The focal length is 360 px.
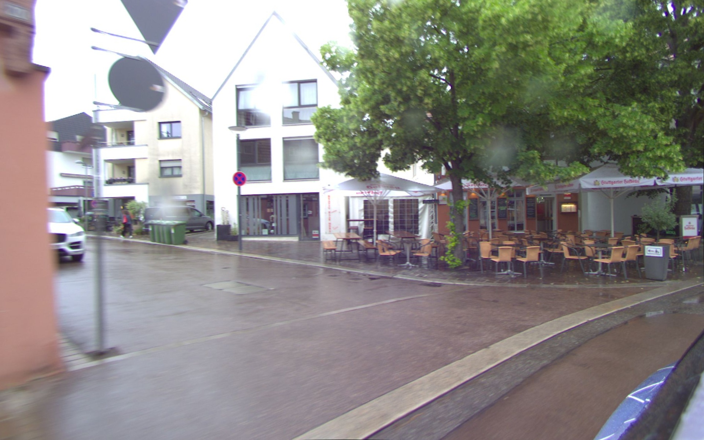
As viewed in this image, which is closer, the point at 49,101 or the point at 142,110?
the point at 49,101

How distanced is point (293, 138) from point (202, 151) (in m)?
10.4

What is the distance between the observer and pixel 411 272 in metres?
9.54

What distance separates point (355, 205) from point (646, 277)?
1170 cm

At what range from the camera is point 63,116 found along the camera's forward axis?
4398 cm

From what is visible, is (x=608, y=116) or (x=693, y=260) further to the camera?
(x=693, y=260)

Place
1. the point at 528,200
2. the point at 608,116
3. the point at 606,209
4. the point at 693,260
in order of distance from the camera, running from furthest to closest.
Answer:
the point at 606,209 → the point at 528,200 → the point at 693,260 → the point at 608,116

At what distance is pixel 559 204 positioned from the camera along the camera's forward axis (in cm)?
1688

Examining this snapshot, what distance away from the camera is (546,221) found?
59.8ft

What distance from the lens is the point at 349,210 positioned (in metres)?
19.5

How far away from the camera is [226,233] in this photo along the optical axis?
18.7 meters

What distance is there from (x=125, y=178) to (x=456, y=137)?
27.0m

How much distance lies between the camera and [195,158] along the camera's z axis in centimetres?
2724

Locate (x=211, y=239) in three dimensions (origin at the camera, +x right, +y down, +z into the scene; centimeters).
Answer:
(-702, 116, 1875)

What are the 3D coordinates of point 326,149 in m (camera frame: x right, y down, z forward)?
(-0.64, -1.93, 10.95)

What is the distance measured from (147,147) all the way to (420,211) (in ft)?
71.7

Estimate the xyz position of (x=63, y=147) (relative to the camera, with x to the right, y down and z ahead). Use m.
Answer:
(-33.94, -7.85, 43.51)

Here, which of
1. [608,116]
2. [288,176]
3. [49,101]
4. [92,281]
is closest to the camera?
[49,101]

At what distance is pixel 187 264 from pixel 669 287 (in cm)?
1187

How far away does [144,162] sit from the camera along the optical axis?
27.8m

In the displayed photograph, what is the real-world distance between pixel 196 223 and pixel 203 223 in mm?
591

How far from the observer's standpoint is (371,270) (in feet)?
32.7

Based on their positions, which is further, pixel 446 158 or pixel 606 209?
pixel 606 209
